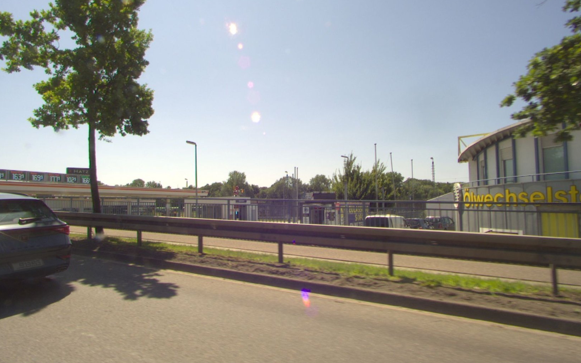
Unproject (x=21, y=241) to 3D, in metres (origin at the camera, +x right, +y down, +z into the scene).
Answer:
(-3.50, 0.75, 4.40)

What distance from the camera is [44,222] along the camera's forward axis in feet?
15.5

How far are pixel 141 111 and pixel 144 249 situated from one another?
4.29 m

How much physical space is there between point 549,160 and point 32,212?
1977 centimetres

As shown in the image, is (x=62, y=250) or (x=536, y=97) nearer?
(x=62, y=250)

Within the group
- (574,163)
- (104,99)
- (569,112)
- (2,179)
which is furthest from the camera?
(2,179)

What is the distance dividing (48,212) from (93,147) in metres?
5.20

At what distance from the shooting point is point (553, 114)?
17.4ft

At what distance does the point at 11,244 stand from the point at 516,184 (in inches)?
737

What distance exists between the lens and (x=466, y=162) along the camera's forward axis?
23.5 metres

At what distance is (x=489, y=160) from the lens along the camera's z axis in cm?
2028

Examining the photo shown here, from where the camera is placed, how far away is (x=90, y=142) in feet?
31.1

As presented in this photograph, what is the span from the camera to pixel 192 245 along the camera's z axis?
30.1 ft

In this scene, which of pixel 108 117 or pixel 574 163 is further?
pixel 574 163

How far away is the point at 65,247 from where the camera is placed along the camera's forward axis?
480cm

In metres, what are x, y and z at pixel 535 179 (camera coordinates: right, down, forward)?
(11.67, -0.11, 17.18)

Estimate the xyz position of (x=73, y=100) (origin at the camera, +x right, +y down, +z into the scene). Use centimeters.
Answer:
(-588, -210, 921)

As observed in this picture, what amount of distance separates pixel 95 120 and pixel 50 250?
5.57m

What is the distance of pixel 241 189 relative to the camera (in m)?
61.6

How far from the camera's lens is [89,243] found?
8321 mm

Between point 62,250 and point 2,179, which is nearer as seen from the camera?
point 62,250

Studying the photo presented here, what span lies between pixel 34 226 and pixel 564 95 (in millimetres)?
7579

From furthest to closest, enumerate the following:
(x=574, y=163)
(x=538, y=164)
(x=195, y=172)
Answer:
(x=195, y=172) > (x=538, y=164) > (x=574, y=163)
